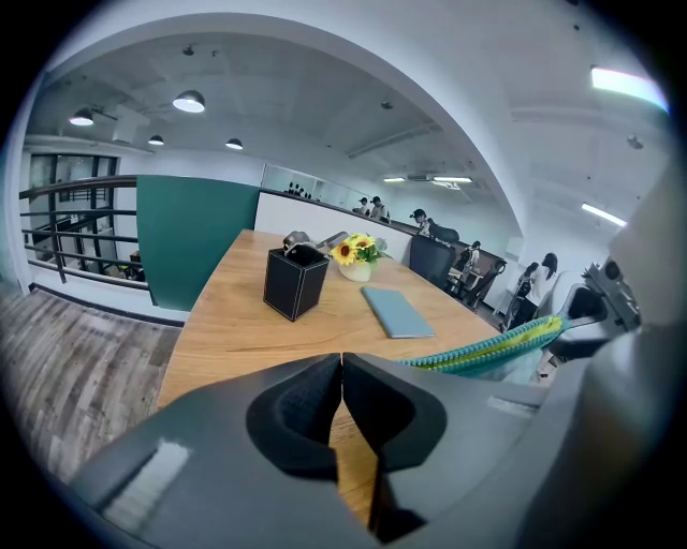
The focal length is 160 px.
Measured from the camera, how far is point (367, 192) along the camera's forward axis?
17.706 ft

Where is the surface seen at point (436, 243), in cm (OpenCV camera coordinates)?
(77.2, -24.4, 122.7)

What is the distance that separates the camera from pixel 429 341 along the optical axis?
36.0 centimetres

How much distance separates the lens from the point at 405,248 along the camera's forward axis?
1252 millimetres

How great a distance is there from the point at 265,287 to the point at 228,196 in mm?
718

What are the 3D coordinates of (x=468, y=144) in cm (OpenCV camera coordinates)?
(253.3, -262.4, 225.2)

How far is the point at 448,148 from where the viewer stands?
8.917 ft

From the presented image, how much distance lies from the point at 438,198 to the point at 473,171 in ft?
5.086

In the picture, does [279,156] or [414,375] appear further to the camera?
[279,156]

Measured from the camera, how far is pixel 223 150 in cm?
341.4

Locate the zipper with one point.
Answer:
(495, 347)

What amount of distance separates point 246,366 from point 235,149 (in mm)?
5941

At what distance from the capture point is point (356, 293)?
0.492 m

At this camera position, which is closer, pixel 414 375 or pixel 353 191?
pixel 414 375

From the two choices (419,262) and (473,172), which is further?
(473,172)

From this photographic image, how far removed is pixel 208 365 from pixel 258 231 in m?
0.773

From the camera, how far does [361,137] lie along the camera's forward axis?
11.775ft

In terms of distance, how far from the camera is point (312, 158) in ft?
14.735
